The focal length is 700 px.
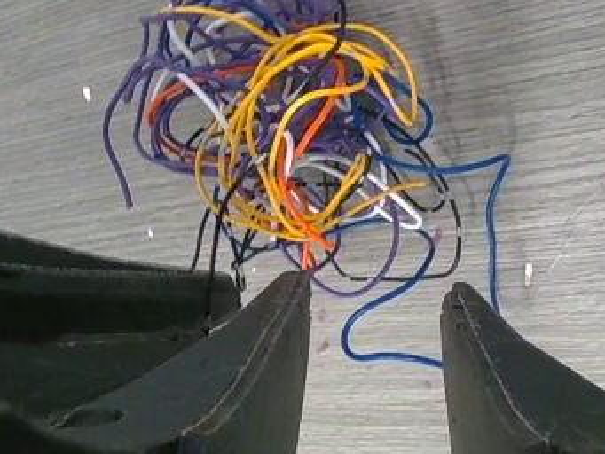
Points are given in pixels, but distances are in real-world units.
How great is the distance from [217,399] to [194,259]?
0.215 meters

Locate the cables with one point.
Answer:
(286,125)

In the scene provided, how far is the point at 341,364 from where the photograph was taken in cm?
29.1

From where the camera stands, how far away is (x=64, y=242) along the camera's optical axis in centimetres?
32.8

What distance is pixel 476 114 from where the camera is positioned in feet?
0.734

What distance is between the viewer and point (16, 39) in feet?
0.958

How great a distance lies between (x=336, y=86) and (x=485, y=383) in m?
0.129

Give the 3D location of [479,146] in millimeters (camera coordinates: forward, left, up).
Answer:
(228, -60, 27)

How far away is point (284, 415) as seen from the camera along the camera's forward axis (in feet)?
0.401

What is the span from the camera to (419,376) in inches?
10.89

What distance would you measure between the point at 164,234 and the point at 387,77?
133mm

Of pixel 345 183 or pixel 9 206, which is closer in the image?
pixel 345 183

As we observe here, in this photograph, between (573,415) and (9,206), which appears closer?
(573,415)

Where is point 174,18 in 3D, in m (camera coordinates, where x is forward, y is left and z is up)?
(0.212, 0.038, 0.063)

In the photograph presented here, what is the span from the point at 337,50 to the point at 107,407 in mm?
140

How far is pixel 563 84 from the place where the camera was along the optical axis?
20.8 cm

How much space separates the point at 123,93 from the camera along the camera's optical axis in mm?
277

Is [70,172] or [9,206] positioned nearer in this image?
[70,172]
